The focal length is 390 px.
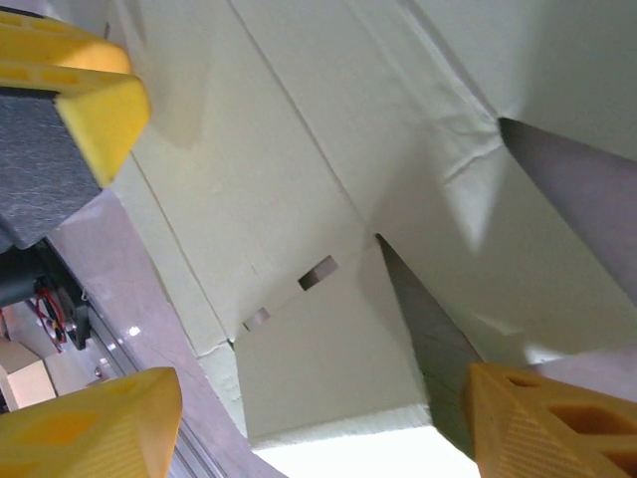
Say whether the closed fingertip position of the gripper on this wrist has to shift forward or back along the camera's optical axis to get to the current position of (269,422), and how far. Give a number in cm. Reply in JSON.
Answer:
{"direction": "forward", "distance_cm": 2.2}

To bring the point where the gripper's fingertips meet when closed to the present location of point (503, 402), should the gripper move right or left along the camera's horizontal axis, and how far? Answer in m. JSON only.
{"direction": "right", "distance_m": 0.035}

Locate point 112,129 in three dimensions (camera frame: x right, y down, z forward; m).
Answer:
(-0.068, -0.038, 0.132)

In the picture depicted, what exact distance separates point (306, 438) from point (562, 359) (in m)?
0.064

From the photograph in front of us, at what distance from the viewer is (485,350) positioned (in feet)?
0.307

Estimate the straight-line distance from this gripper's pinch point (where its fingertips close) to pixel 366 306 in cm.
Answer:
2.3

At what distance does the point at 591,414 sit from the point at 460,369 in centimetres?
2.9

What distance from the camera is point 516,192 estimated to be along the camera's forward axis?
79mm

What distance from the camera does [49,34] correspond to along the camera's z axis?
146mm

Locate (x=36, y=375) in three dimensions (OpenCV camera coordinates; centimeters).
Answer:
(-40.4, 19.7, 56.3)

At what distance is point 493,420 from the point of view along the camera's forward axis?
78 millimetres

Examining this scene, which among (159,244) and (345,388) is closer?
(345,388)

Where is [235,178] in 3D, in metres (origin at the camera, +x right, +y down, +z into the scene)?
(-0.029, -0.022, 0.142)

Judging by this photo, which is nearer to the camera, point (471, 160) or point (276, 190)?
point (471, 160)

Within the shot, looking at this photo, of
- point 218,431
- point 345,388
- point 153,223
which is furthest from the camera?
point 218,431

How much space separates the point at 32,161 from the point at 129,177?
0.086 m

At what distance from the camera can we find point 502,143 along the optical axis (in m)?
0.079

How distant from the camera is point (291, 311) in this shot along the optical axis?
12.7cm

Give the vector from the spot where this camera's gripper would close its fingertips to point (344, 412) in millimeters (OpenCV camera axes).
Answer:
(6, 6, 0)

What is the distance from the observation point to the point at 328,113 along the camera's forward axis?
0.105m

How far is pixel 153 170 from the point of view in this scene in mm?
184

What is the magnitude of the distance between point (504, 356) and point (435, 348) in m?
0.015

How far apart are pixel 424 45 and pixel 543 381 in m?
0.075

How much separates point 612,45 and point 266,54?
0.280ft

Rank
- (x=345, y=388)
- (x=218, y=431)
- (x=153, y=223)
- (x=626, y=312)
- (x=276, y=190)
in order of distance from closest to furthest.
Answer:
1. (x=626, y=312)
2. (x=345, y=388)
3. (x=276, y=190)
4. (x=153, y=223)
5. (x=218, y=431)

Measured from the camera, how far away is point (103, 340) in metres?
0.331
